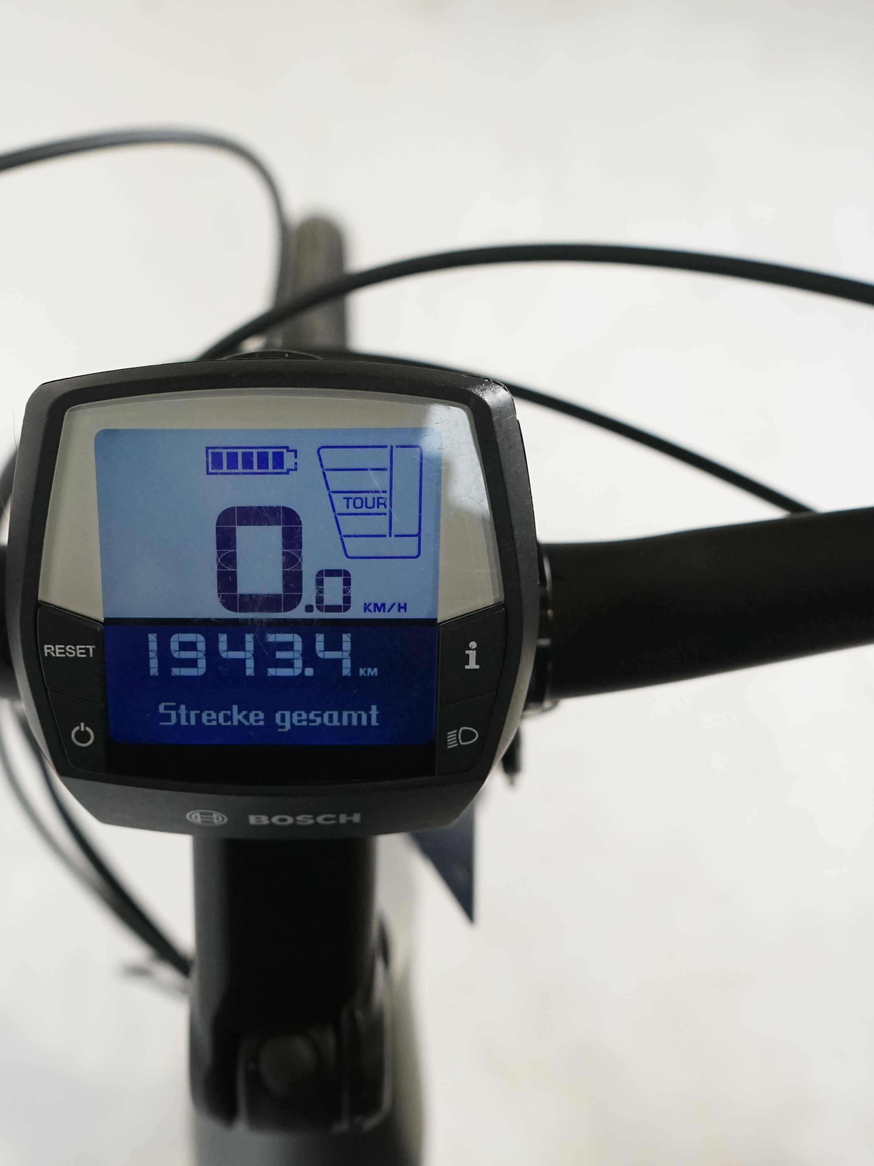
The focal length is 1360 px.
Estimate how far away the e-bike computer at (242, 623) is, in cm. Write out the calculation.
Edge pixels: (8, 593), (536, 593)
Real span ≈ 9.8 cm
Apparent span = 536 − 8 = 528 px
Depth = focal length × real span ÷ apparent span = 1360 × 9.8 ÷ 528 = 25.2 cm
